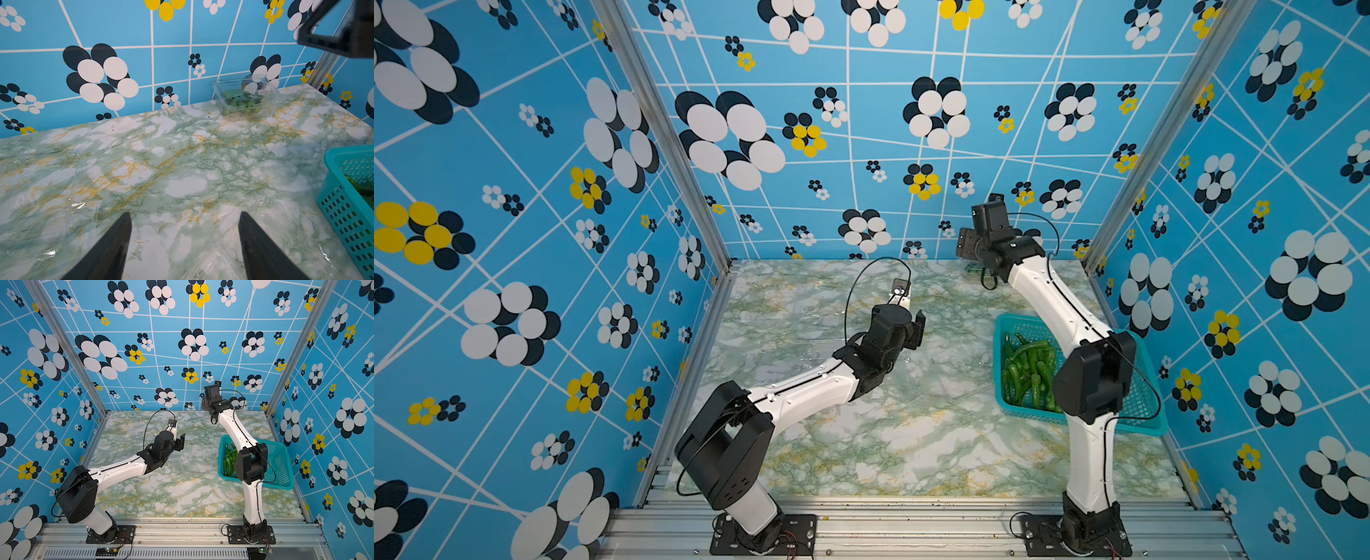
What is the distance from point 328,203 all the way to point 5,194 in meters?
0.601

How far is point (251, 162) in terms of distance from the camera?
14.52 inches

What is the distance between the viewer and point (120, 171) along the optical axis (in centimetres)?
34.5

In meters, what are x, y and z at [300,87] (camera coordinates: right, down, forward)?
(0.415, -0.183, 0.582)

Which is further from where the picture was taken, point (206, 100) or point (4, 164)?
point (206, 100)

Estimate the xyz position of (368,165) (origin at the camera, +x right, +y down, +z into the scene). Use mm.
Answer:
(317, 42, 288)

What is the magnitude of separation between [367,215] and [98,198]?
0.407 metres

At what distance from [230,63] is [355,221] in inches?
16.78

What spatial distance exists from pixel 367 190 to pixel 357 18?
32.1 centimetres

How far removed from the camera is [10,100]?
0.353m

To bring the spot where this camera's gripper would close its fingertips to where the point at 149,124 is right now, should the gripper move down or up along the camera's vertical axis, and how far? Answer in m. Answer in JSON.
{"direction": "up", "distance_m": 0.088}

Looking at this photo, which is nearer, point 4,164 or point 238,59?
point 4,164

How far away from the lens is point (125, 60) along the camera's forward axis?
376mm

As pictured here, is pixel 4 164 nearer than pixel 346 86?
Yes

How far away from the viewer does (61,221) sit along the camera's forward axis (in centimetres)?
28.0

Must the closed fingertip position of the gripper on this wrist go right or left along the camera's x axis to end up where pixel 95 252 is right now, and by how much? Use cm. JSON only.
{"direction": "left", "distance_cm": 3.5}

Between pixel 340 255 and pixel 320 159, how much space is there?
0.187 metres

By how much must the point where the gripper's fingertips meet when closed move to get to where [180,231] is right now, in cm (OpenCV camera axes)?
(-0.8, 10.2, 18.0)

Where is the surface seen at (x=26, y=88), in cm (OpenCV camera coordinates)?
(-37.5, -11.3, 34.7)

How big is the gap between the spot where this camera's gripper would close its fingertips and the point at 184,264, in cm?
20.3

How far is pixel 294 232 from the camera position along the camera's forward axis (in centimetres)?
28.5

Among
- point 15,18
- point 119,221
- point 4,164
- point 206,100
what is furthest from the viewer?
point 206,100

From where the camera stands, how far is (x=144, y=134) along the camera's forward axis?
0.412 meters

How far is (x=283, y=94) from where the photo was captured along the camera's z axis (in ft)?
1.802

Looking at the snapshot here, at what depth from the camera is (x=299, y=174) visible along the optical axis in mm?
356

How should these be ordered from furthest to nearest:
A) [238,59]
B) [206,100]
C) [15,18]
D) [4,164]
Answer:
[206,100]
[238,59]
[4,164]
[15,18]

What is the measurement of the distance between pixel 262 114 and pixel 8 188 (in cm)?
62.7
